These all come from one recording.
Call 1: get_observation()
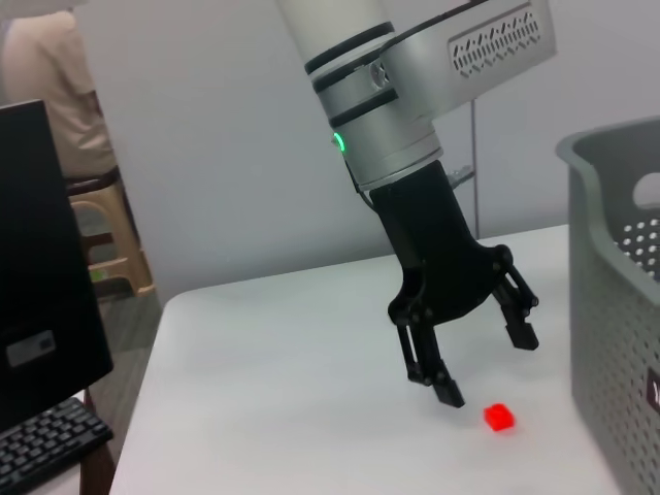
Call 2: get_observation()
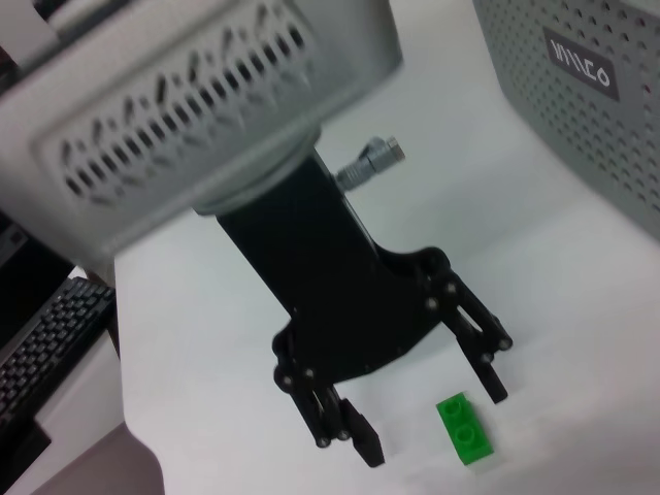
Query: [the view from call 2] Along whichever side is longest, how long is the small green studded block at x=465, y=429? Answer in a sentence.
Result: The longest visible dimension of the small green studded block at x=465, y=429 is 3.2 centimetres.
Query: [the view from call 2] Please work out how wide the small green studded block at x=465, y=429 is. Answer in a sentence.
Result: Measured across, the small green studded block at x=465, y=429 comes to 1.6 centimetres.
